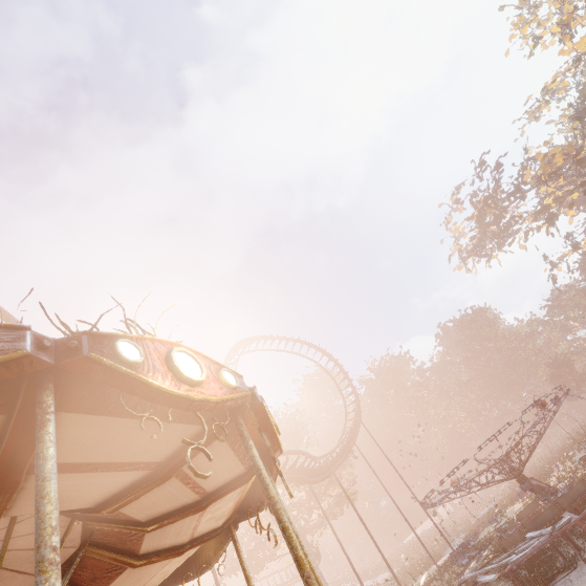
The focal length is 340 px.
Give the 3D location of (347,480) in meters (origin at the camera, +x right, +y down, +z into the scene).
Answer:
(6.42, 22.04, 40.35)

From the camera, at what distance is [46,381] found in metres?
2.20

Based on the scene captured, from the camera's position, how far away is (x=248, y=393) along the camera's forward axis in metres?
3.53

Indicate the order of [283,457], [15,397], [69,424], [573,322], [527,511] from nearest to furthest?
[15,397]
[69,424]
[527,511]
[283,457]
[573,322]

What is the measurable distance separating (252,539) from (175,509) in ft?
108

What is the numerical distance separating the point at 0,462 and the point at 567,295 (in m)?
89.3

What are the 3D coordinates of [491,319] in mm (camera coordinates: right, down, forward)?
(41894, 5462, 71256)

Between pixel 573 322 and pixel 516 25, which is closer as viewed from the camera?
pixel 516 25

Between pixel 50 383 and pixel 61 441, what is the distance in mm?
709

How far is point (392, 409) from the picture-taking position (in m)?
76.5

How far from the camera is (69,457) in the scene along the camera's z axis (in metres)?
2.76

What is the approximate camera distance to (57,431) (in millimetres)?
2531

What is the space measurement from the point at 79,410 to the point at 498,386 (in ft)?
247

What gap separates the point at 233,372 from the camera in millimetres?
3627

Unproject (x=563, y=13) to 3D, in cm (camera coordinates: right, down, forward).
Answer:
(2993, -3099, 3605)

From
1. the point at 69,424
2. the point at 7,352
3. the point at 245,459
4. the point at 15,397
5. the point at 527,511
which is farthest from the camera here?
the point at 527,511

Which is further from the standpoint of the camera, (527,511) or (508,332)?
(508,332)

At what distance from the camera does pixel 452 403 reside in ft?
262

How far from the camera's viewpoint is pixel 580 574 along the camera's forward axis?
10718 mm

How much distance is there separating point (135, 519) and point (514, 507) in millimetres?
37520

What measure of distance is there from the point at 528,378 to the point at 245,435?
75.9 meters

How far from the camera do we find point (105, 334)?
8.23 feet
